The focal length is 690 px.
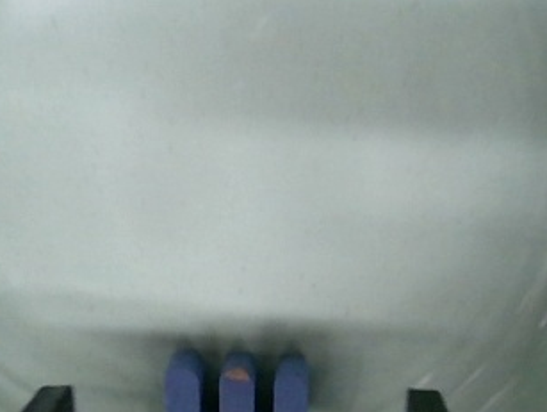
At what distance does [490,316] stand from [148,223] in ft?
0.282

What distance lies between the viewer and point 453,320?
0.560 ft

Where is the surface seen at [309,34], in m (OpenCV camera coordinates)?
(0.008, -0.038, 0.152)

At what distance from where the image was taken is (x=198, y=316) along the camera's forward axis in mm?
176

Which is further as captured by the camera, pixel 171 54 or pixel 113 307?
pixel 113 307

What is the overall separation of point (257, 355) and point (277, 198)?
0.043m

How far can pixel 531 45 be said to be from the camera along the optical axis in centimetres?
14.8

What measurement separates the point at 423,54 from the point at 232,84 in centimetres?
4.3

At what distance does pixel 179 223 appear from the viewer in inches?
6.63

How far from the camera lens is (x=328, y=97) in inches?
6.16

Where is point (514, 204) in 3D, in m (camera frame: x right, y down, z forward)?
(0.056, -0.001, 0.160)

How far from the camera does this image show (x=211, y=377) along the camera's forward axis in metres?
0.181

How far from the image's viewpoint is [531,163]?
0.514ft

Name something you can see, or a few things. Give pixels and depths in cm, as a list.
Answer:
- green plate (207,98): 15.8 cm

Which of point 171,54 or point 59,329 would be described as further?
point 59,329

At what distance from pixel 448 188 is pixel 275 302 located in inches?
2.00

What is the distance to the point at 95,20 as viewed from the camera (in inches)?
6.06
